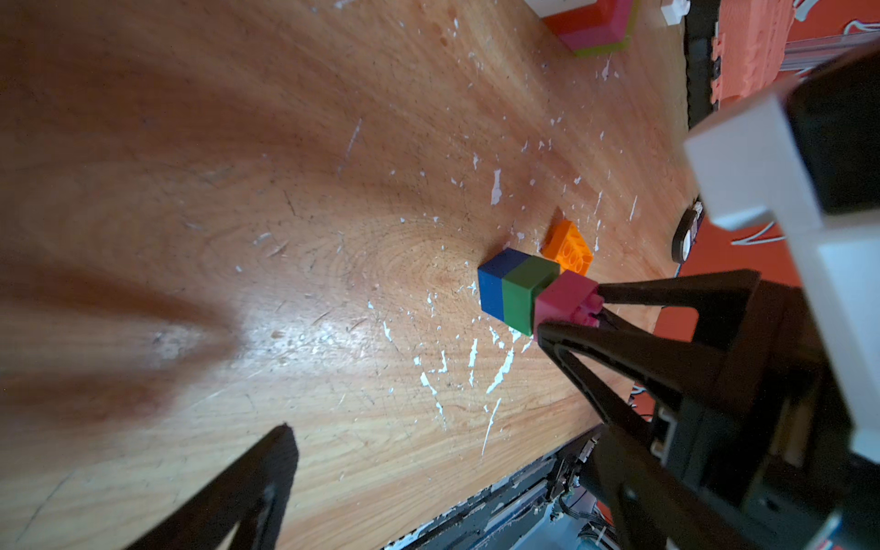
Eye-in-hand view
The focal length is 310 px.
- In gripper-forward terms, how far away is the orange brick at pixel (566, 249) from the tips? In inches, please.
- 6.2 in
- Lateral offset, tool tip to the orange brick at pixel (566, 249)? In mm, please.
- right by 95 mm
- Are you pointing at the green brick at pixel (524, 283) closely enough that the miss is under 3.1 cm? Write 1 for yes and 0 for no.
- 0
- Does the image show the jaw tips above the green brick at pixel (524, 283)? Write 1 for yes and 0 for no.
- 0
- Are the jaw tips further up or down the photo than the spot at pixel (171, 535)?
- up
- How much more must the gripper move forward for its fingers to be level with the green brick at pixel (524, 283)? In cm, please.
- 8.4 cm
